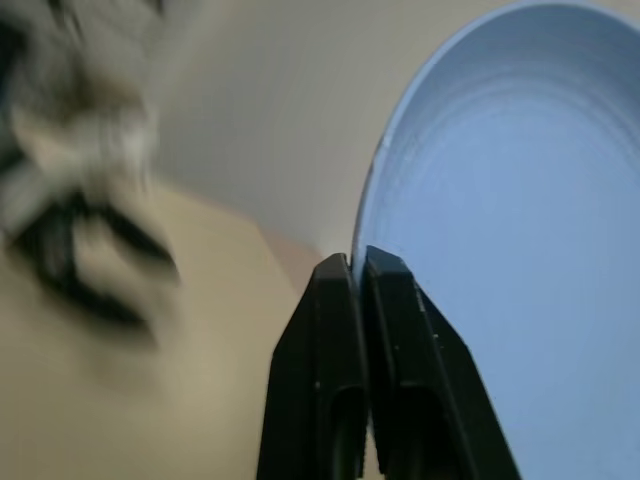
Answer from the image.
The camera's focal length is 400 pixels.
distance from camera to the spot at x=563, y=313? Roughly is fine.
Around 13 centimetres
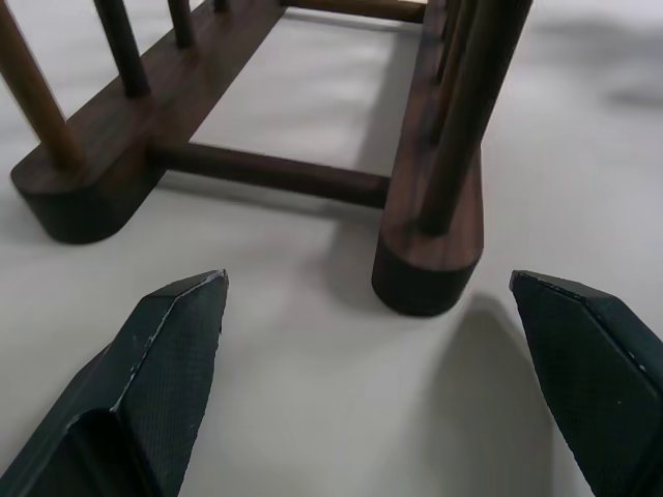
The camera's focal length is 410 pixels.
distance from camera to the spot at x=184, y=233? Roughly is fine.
Around 12 centimetres
